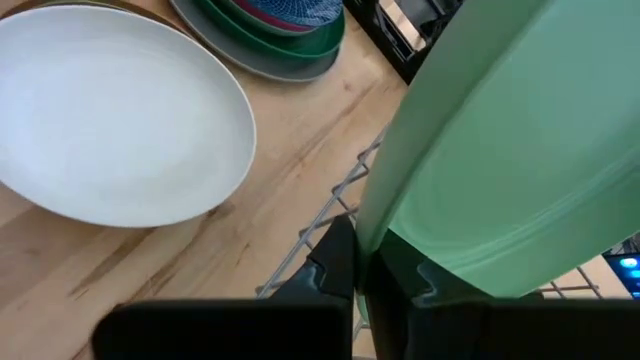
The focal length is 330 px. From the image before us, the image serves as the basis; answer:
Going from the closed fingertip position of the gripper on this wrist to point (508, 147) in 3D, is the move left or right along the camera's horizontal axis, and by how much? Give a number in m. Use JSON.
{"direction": "right", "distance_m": 0.074}

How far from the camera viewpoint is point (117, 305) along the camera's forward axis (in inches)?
9.23

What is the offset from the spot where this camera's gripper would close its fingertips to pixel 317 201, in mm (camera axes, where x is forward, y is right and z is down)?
(276, -15, 7)

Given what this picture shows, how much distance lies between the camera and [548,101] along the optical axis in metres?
0.14

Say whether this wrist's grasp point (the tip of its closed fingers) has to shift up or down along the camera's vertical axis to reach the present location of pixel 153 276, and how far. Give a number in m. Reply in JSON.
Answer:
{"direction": "down", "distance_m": 0.058}

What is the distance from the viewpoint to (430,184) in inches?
5.46

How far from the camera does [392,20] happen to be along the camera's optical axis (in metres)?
0.62

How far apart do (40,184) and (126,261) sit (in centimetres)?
7.8

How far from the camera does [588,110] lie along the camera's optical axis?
5.74 inches

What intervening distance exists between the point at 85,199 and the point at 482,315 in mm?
251

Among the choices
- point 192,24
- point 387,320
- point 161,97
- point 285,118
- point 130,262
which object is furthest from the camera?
point 285,118

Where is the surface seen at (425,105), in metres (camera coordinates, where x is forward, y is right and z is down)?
(0.072, 0.023, -0.016)

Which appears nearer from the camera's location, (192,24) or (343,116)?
(192,24)

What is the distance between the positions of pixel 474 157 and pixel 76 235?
0.27 metres

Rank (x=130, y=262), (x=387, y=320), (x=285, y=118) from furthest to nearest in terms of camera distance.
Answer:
(x=285, y=118), (x=130, y=262), (x=387, y=320)

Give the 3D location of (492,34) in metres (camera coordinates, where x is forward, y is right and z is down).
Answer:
(0.062, 0.033, -0.028)

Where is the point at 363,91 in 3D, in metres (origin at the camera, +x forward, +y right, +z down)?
(0.528, 0.069, -0.143)

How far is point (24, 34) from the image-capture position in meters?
0.22

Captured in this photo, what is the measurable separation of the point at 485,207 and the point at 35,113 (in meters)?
0.30

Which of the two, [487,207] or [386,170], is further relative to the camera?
[487,207]

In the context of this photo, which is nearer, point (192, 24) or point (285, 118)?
point (192, 24)

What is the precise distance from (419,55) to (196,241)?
20.08 inches

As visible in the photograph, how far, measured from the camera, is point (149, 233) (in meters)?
0.26

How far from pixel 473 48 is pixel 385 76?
55.4 centimetres

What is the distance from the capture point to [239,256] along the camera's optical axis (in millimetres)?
303

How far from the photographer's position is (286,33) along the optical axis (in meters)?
0.40

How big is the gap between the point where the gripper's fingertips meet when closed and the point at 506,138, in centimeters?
8.6
